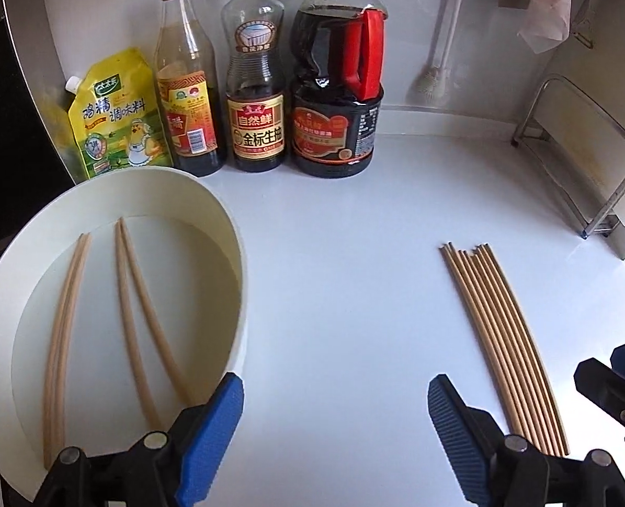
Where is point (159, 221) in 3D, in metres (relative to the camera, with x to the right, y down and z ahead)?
(-0.153, -0.036, 0.296)

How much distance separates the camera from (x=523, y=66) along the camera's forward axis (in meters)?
0.35

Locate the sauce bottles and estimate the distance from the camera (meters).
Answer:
(258,77), 0.288 meters

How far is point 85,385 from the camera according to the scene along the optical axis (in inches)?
7.76

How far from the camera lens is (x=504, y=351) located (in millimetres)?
239

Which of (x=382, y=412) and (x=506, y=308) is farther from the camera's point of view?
(x=506, y=308)

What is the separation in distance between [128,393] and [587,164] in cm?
58.6

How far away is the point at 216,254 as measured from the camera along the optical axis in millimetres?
272

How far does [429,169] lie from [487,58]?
204mm

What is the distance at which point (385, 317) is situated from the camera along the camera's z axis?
10.42 inches

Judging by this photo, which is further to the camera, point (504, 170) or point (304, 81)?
point (504, 170)

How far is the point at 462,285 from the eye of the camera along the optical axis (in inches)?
11.09

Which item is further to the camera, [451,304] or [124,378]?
[451,304]

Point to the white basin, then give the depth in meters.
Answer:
(242, 311), 0.177 meters

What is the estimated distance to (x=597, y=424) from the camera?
188mm

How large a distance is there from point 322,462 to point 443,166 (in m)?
0.38

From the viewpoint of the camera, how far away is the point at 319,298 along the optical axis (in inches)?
10.83

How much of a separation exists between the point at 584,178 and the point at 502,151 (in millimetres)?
157

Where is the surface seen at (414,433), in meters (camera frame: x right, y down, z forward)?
(0.076, 0.134, 0.204)
